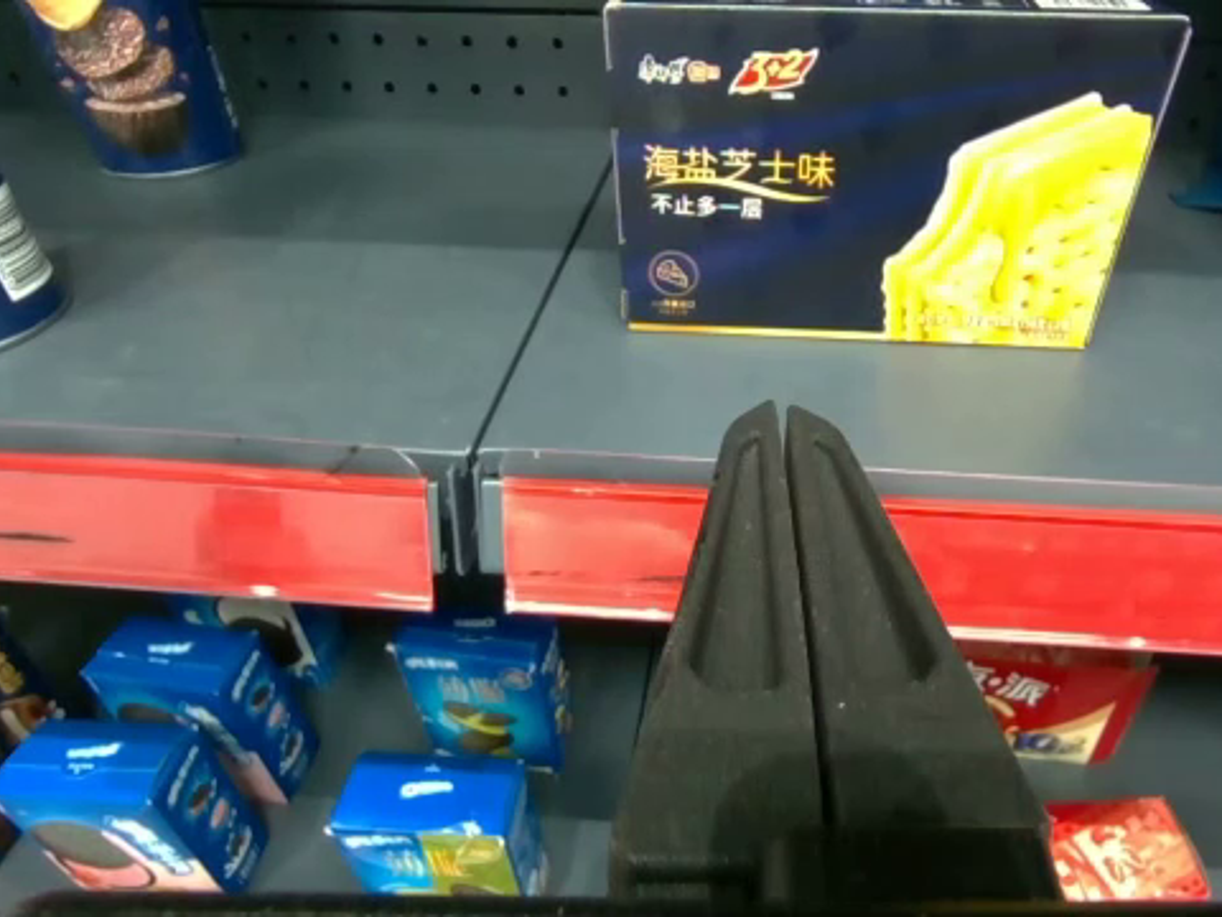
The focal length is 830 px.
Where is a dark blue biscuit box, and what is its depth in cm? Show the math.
Location: (894, 174)
Opposite edges: (617, 174), (1144, 174)
Apparent size = 1144 - 617 = 527 px
True size ~ 16.4 cm
Depth = focal length * true size / apparent size = 830 * 16.4 / 527 = 25.8 cm
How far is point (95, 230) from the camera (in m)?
0.361
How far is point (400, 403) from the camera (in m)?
0.267
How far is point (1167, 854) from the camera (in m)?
0.464
